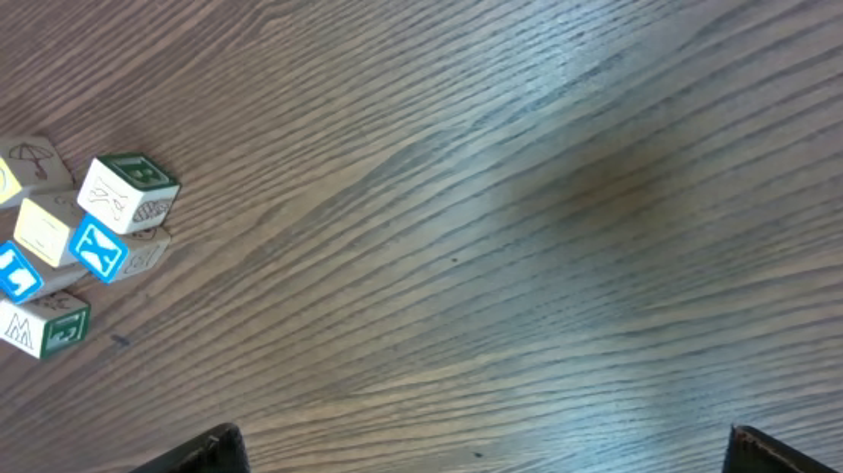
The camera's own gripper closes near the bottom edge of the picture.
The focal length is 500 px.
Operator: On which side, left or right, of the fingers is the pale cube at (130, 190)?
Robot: Looks like left.
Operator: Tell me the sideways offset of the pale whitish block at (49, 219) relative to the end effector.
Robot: Estimate: 0.24 m to the left.
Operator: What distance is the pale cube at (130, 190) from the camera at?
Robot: The pale cube at (130, 190) sits about 0.25 m away.
